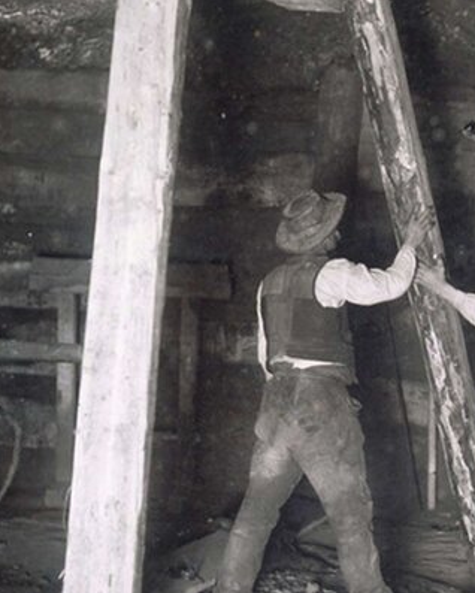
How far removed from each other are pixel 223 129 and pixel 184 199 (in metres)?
0.59

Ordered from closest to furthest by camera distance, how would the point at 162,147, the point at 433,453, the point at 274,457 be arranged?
the point at 162,147 < the point at 274,457 < the point at 433,453

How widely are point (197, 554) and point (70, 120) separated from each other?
344 centimetres

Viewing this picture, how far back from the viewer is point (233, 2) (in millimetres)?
7007

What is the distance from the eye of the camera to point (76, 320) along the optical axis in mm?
6891

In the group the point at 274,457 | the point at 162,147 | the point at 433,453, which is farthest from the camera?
the point at 433,453

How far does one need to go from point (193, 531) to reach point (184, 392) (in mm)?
1064

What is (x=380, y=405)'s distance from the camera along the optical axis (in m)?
7.04

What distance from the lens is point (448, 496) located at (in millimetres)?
6914

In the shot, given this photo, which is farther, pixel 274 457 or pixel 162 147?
pixel 274 457

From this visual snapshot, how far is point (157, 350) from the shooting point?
371 centimetres

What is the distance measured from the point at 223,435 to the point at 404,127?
307cm

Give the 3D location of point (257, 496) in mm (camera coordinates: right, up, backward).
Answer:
(101, -993, -4881)

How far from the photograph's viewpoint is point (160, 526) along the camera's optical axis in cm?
662

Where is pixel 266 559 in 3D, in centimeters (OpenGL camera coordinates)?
(17, -154, -577)

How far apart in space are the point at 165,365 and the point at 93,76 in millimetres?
2202

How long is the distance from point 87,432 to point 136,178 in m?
0.95

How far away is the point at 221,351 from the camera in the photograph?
7.24 metres

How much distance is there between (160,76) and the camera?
143 inches

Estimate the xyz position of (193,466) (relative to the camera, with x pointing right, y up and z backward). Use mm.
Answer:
(-319, -1242, -7204)

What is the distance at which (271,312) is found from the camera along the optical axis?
4917 millimetres

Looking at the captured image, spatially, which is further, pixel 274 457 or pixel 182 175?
pixel 182 175

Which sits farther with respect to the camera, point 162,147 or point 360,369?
point 360,369
